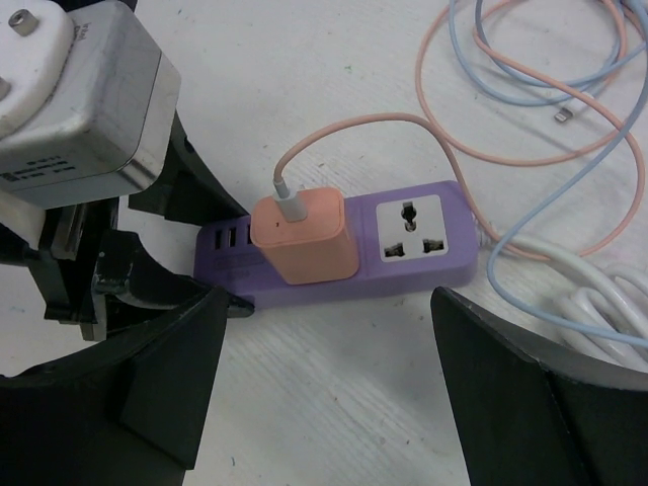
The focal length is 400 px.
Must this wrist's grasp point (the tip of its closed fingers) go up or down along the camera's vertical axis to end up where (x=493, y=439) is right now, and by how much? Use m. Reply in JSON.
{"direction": "down", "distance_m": 0.027}

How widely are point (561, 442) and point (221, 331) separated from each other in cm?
10.9

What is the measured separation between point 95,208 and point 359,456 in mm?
184

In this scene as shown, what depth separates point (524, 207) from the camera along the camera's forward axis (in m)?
0.22

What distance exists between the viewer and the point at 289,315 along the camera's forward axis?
0.25 meters

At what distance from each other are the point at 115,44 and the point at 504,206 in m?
0.20

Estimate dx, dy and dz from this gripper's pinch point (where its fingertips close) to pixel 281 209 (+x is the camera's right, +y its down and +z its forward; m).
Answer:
(-0.019, -0.035, 0.016)

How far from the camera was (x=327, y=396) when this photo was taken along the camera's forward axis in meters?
0.23

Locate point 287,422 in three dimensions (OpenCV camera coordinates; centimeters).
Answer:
(-2.7, 10.4, 23.7)

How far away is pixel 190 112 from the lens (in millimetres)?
296

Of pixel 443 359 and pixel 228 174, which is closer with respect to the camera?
pixel 443 359

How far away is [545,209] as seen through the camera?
0.22 meters

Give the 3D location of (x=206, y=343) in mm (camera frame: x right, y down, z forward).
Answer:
(-39, 30, 124)

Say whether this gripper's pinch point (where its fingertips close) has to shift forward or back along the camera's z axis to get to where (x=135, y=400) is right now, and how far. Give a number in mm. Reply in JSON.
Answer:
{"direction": "back", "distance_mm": 69}

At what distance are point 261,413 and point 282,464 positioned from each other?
0.03 m

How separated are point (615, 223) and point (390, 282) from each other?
4.90 inches

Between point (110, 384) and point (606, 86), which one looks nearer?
point (110, 384)

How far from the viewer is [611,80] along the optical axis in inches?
8.73

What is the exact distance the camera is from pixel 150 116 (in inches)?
3.70

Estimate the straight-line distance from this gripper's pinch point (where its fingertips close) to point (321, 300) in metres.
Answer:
0.09

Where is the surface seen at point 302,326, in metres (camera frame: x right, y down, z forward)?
(-0.018, 0.047, 0.245)

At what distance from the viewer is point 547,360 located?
79 millimetres

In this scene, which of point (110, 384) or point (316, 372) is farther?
point (316, 372)

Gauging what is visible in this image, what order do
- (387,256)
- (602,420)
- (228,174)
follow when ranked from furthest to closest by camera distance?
(228,174) > (387,256) > (602,420)

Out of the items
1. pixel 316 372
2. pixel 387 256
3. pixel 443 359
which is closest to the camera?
pixel 443 359

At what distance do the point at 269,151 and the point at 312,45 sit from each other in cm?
8.2

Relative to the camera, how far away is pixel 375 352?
0.23m
